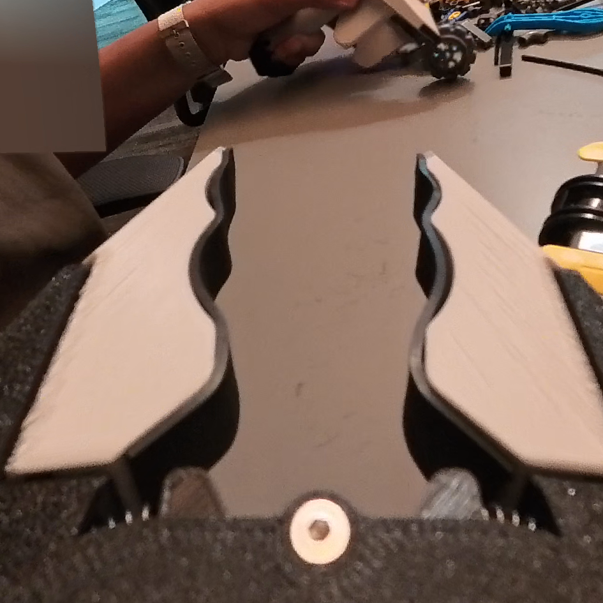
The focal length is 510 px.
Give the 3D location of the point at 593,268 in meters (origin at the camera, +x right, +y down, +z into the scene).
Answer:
(0.082, -0.010, 0.139)

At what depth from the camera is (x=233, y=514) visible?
0.689 ft

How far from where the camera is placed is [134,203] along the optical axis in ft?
1.49

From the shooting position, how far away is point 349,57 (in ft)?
1.42

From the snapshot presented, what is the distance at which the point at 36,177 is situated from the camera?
298 mm

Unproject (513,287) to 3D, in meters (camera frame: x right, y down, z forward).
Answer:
(0.037, -0.003, 0.087)

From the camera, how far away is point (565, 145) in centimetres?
27.2

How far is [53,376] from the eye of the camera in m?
0.08

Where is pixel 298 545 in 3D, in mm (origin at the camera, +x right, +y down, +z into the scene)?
(0, 23, 57)

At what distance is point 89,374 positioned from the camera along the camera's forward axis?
3.07 inches

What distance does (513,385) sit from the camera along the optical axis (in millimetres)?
73

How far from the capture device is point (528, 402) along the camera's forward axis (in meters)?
0.07
